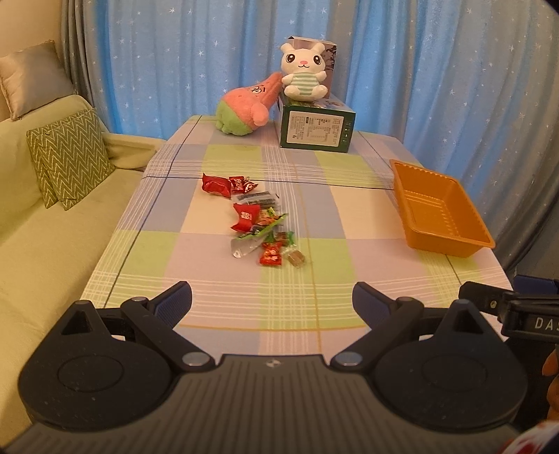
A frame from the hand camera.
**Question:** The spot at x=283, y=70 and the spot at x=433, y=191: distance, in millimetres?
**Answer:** 528mm

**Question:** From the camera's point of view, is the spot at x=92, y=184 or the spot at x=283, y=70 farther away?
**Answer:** The spot at x=92, y=184

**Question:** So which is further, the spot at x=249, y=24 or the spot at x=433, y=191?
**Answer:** The spot at x=249, y=24

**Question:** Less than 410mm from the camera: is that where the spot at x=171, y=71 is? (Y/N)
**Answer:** N

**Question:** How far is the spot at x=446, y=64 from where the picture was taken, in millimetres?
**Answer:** 721mm

